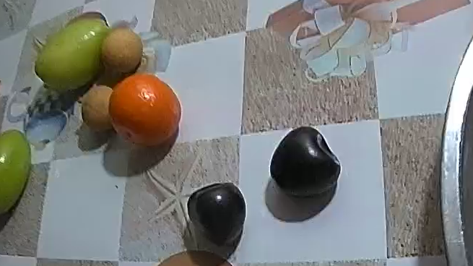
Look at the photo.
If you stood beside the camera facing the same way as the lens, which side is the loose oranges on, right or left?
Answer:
left
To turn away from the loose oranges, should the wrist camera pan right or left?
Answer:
right
